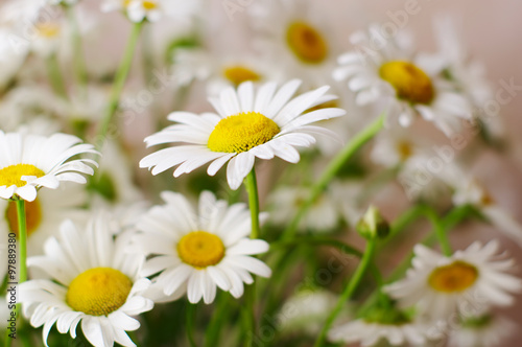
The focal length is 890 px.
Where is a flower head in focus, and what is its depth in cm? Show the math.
Location: (242, 130)
Endpoints: (142, 159), (340, 109)
Span in the image = √((340 - 142)² + (159 - 109)²) = 204 px
Real span ≈ 5.4 cm
Distance = focal length · real span / span in the image = 890 · 5.4 / 204 = 23.6 cm
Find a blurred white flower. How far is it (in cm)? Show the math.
Location: (401, 82)
Endpoints: (349, 51), (470, 118)
Span in the image = √((470 - 349)² + (118 - 51)²) = 138 px
Real span ≈ 4.4 cm
Distance = focal length · real span / span in the image = 890 · 4.4 / 138 = 28.4 cm
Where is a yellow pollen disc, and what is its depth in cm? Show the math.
Location: (242, 133)
Endpoints: (208, 142), (277, 124)
Span in the image = √((277 - 208)² + (142 - 124)²) = 71 px
Real span ≈ 1.8 cm
Distance = focal length · real span / span in the image = 890 · 1.8 / 71 = 22.6 cm
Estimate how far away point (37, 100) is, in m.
0.323
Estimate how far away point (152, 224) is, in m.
0.239
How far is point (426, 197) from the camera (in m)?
0.361
